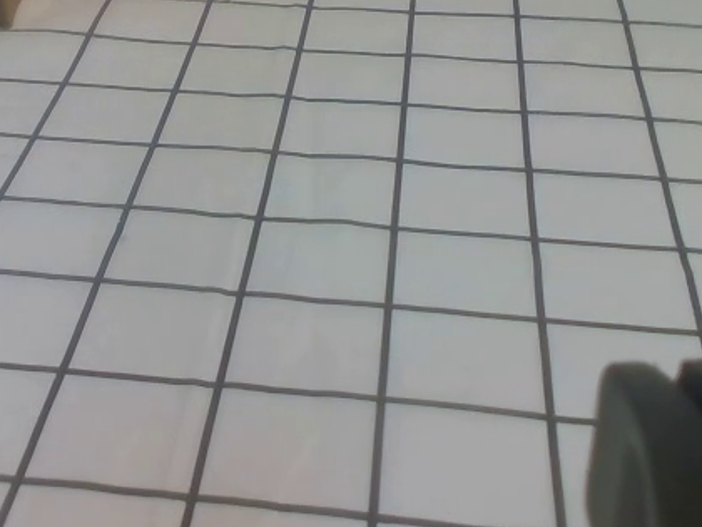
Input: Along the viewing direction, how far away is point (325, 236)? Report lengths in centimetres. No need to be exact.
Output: 34 cm from the camera.
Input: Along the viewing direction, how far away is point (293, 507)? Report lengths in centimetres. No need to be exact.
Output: It's roughly 26 cm from the lens.
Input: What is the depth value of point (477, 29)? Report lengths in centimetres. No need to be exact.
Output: Roughly 45 cm.
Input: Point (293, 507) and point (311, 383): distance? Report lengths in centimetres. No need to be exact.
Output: Around 4 cm, point to point.
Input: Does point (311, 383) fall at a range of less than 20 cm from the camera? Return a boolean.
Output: false
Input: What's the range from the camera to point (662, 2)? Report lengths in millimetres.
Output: Point (662, 2) sits about 475 mm away.
